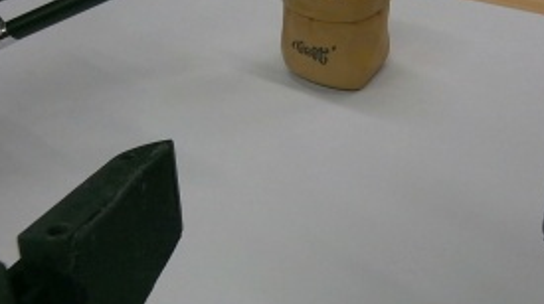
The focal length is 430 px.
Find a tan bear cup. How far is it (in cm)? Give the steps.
Location: (335, 34)
Endpoints: (284, 21), (387, 25)
Apparent size = √((387 − 284)² + (25 − 21)²) = 103 px
Actual size ≈ 7.4 cm
Distance from the camera = focal length × actual size ÷ apparent size = 430 × 7.4 ÷ 103 = 30.9 cm
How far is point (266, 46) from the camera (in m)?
0.39
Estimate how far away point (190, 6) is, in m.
0.46
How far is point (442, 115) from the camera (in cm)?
29.9
